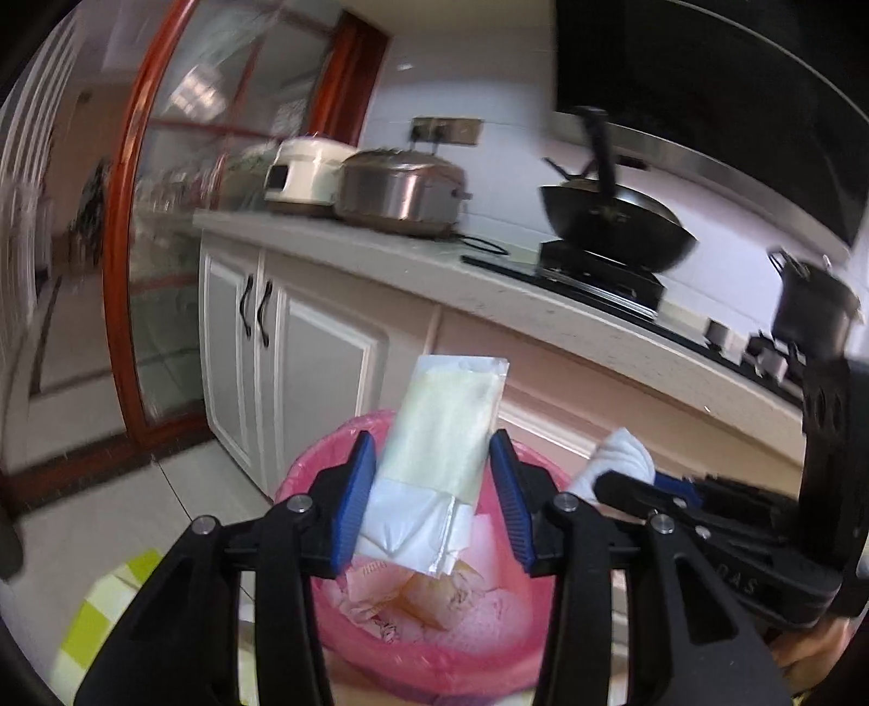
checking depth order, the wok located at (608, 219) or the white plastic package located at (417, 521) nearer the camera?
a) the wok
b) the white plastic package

b

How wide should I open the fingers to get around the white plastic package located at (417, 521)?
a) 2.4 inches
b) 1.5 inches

b

